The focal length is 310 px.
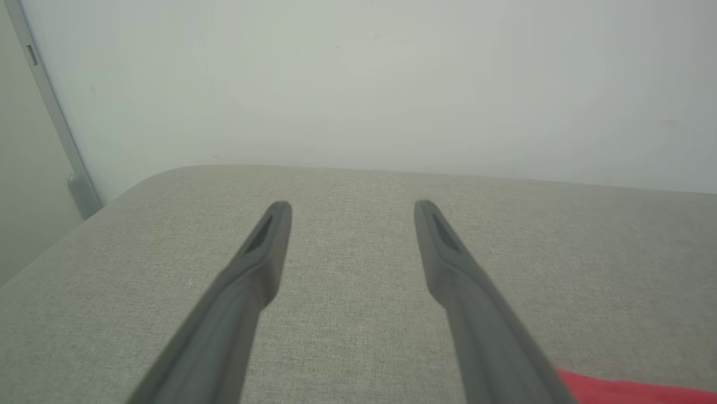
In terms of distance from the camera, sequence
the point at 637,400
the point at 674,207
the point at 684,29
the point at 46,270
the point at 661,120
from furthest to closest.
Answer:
the point at 661,120 → the point at 684,29 → the point at 674,207 → the point at 46,270 → the point at 637,400

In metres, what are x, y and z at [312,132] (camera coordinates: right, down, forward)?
(-0.095, -0.144, 0.639)

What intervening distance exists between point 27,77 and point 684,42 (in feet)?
4.08

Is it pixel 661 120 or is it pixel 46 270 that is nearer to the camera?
pixel 46 270

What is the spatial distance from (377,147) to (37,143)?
2.361 ft

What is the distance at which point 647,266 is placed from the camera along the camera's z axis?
30.2 centimetres

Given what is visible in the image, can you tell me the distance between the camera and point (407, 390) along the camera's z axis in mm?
209

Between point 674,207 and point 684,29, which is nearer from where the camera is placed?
point 674,207

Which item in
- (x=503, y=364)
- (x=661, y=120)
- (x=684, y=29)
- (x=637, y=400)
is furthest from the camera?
(x=661, y=120)

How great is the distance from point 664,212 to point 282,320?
1.590ft

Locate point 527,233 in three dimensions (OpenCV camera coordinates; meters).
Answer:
(0.187, 0.034, 0.345)

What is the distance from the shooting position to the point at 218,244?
327 millimetres

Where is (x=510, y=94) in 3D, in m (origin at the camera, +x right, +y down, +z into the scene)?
(0.284, -0.202, 0.567)

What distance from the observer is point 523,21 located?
505mm

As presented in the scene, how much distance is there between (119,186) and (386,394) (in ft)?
2.76

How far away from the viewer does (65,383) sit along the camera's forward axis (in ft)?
0.69

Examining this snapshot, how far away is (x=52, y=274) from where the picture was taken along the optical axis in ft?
0.99

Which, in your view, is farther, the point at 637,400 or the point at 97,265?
the point at 97,265

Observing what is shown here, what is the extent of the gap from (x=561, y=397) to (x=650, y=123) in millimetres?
769

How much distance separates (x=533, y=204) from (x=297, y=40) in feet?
1.55

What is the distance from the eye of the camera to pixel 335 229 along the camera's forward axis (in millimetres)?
348

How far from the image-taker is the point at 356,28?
53.3 centimetres

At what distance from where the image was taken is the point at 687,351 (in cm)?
22.6
